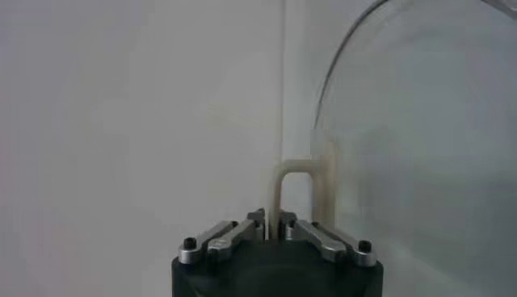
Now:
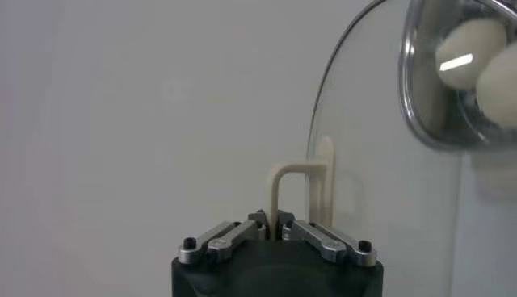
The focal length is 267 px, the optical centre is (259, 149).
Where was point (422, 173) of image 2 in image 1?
[250, 49]
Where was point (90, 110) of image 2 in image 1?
out of view
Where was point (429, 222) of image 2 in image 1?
[260, 93]
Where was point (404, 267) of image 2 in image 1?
[242, 137]
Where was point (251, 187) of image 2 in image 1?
[88, 84]
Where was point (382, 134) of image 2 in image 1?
[210, 15]
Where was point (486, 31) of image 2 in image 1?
out of view
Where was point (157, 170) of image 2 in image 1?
out of view
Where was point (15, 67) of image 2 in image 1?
out of view
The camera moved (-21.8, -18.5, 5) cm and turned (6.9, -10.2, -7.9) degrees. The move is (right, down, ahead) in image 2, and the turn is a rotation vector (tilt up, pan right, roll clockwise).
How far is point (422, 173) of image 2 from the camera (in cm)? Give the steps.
Match in image 1: (250, 49)
Lens distortion: small
With the camera's turn undone = (250, 49) rotated by (-6.9, 10.2, 7.9) degrees = (309, 86)
Parallax in x = 309 - 422 = -113 px
Pixels from centre = 309 - 259 = 50 px
Depth = (focal length · move right - pixels from centre · move ahead) / parallax = (267 · (-21.8) - 50 · 5) / (-113) = (-5820.6 - 250) / (-113) = -6070.6 / (-113) = 53.7 cm
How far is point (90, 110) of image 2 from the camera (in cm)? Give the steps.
Match in image 1: out of view, so can't triangulate
Depth by eye ≈ 59.4 cm
